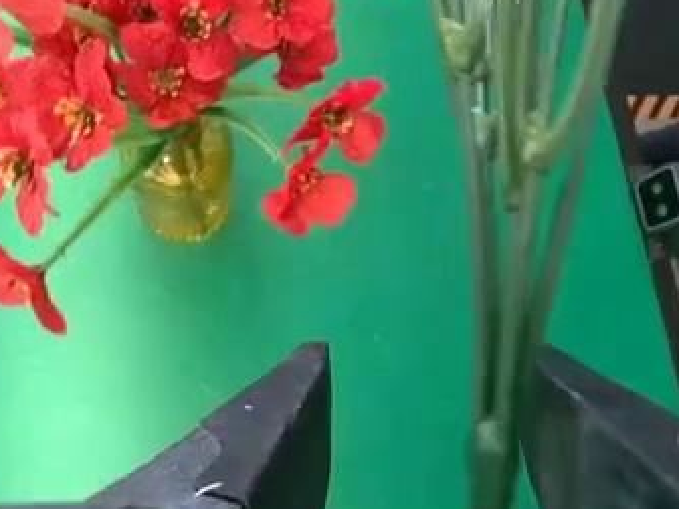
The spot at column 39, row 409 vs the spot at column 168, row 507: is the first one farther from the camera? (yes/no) Yes.
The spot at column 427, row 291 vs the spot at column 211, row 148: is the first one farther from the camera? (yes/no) Yes.
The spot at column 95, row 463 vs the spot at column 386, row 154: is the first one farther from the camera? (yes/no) No.
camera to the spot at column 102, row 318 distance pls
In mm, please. 428 mm.
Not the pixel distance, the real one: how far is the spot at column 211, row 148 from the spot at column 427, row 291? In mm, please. 191 mm.
